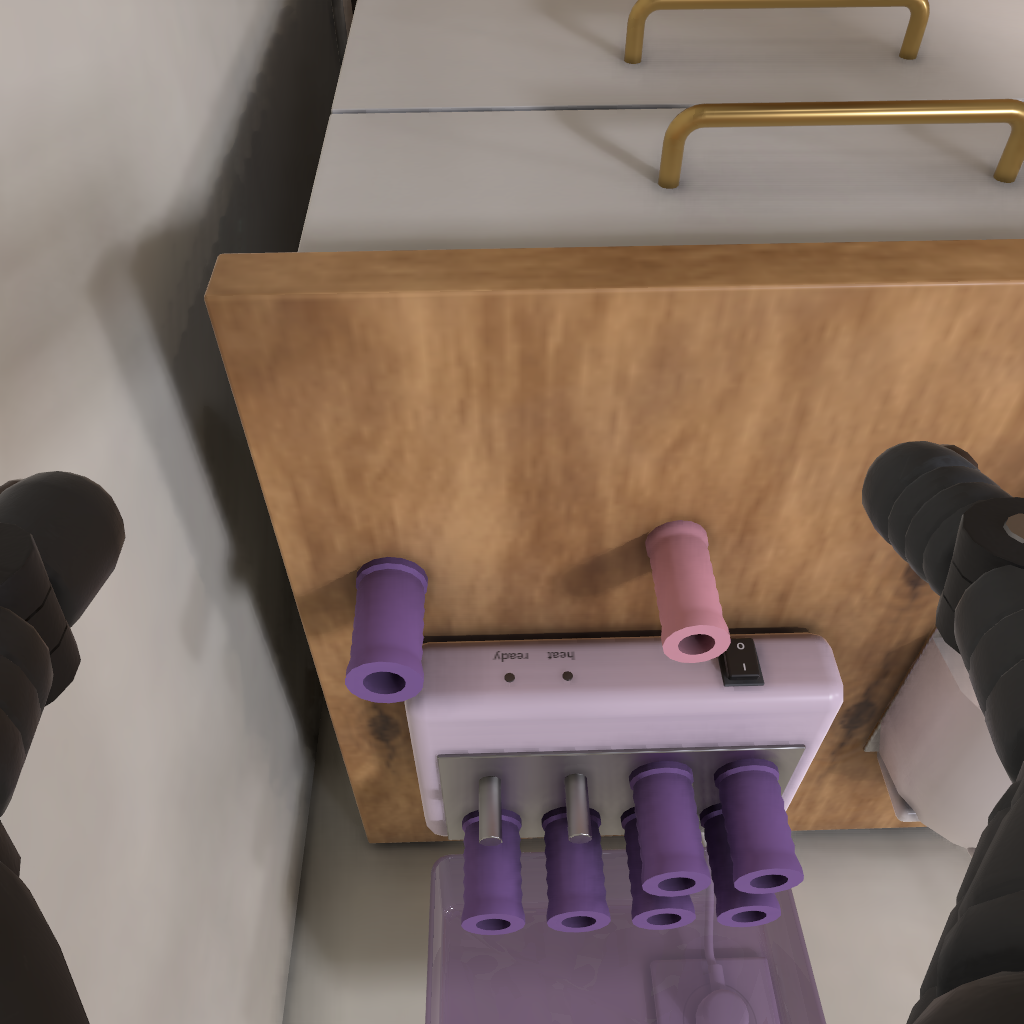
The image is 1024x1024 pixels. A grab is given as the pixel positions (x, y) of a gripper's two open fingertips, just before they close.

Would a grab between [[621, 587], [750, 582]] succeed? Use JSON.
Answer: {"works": true}

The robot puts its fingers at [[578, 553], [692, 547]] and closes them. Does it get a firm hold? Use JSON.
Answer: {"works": false, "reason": "slips"}

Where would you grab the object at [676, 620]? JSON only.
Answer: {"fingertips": [[630, 598], [741, 579]]}

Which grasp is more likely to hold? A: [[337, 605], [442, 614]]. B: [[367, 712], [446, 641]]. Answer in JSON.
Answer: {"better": "A", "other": "slips"}

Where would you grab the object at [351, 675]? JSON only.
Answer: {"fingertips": [[327, 624], [448, 631]]}

